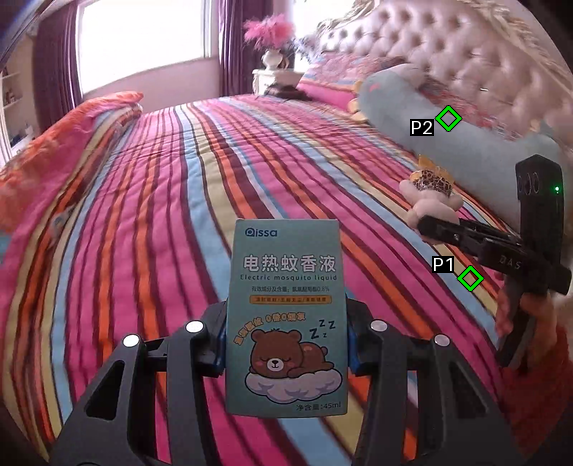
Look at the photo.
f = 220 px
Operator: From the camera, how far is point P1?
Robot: 23.7 cm.
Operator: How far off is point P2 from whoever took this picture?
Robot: 48.3 cm.
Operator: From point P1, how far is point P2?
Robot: 55.4 cm.
